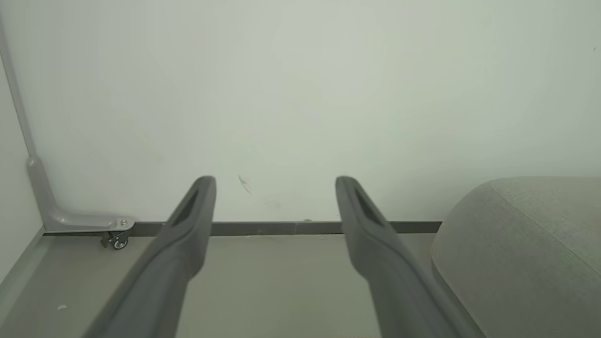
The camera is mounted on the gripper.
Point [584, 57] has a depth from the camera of 783 millimetres.
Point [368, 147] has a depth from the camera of 814 millimetres.
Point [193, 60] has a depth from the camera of 635 millimetres.
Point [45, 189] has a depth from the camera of 666 millimetres.
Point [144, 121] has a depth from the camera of 675 millimetres.
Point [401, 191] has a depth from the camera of 906 millimetres.
